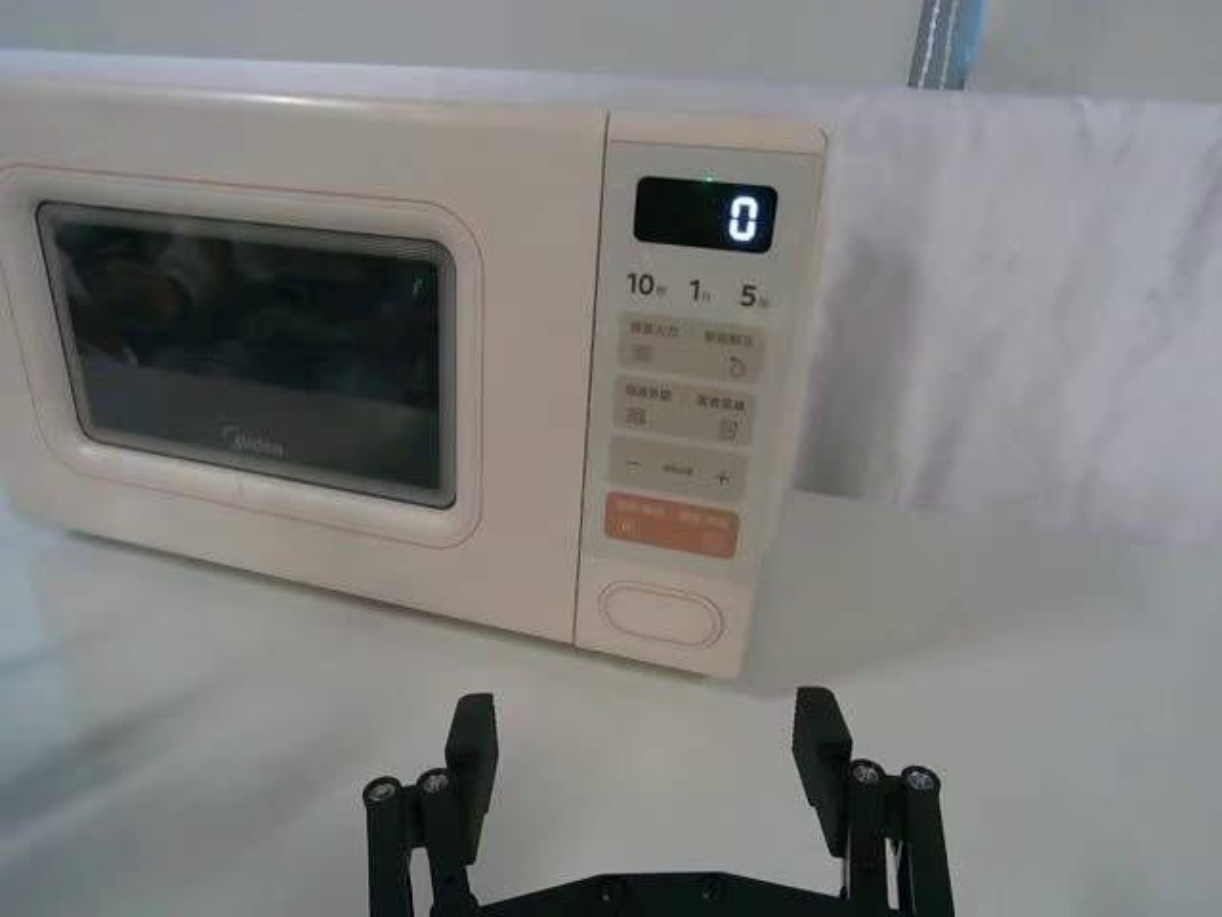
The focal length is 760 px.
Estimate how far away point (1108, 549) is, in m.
0.542
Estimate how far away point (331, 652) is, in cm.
37.4
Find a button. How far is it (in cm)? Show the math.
Position in the image: (663, 612)
Opposite edges: (598, 604), (722, 625)
Size in the image = √((722 - 598)² + (625 - 604)²) = 126 px
Real size ≈ 5.8 cm
Depth = focal length × real size / size in the image = 760 × 5.8 / 126 = 35.0 cm
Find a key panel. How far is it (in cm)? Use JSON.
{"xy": [682, 461], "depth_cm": 31.4}
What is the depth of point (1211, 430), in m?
0.602
